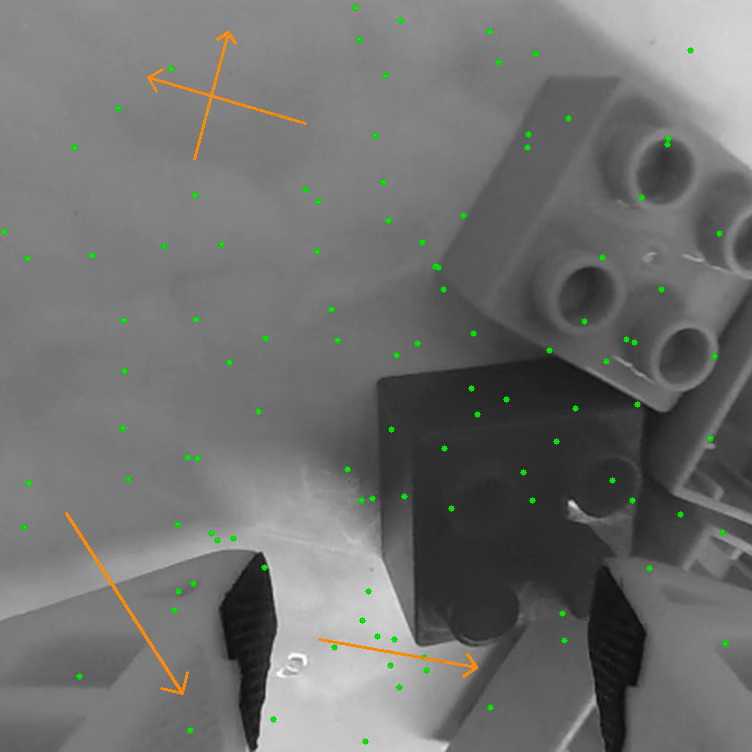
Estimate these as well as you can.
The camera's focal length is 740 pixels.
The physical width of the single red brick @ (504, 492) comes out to 3.4 cm.
